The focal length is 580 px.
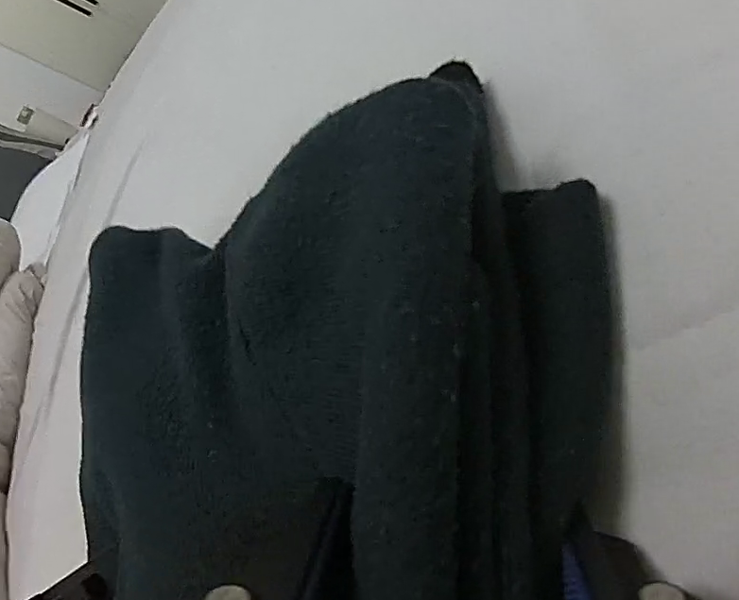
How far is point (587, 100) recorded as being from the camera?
0.132 meters

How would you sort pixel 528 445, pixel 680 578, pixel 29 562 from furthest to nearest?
pixel 29 562, pixel 528 445, pixel 680 578

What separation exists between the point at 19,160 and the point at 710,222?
2227 millimetres

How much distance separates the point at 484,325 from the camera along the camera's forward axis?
108 mm

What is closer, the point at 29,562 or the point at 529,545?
the point at 529,545

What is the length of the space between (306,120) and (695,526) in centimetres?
23.0

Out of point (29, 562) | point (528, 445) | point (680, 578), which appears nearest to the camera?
point (680, 578)

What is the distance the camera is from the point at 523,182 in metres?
0.140

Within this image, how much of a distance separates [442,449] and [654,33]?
11.3 cm

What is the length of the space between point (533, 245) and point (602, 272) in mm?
17

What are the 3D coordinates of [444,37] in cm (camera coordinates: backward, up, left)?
(-19.4, 9.6, -2.5)

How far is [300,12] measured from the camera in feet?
1.109

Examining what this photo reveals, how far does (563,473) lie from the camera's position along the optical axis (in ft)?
0.316

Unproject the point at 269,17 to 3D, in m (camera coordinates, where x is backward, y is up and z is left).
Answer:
(-0.393, 0.211, 0.079)

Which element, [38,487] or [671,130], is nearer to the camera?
[671,130]

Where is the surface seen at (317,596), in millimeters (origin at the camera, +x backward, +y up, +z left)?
(-81, -46, 9)

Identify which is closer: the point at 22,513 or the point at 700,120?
the point at 700,120

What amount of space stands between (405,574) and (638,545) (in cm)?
4.2

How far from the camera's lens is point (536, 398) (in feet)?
0.343

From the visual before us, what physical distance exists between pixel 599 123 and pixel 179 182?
34.0 cm

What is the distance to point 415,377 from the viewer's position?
0.100 meters

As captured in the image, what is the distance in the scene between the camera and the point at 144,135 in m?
0.632

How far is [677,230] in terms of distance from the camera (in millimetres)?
103
